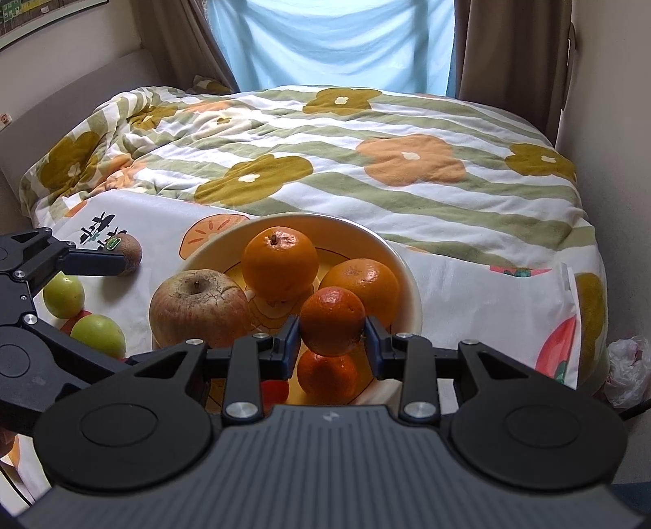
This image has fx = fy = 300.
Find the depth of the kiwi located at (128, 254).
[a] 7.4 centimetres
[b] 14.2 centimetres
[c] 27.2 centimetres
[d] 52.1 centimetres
[c] 27.2 centimetres
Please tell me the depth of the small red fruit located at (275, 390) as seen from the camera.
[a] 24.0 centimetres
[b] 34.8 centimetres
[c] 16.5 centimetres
[c] 16.5 centimetres
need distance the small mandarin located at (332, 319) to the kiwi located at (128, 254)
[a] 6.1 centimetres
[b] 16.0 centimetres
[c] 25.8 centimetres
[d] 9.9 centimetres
[c] 25.8 centimetres
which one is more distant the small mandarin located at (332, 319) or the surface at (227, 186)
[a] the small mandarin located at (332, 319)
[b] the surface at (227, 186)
[b] the surface at (227, 186)
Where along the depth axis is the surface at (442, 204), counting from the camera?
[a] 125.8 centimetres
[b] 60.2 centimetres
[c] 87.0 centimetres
[b] 60.2 centimetres
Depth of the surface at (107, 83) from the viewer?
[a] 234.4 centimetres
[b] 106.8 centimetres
[b] 106.8 centimetres
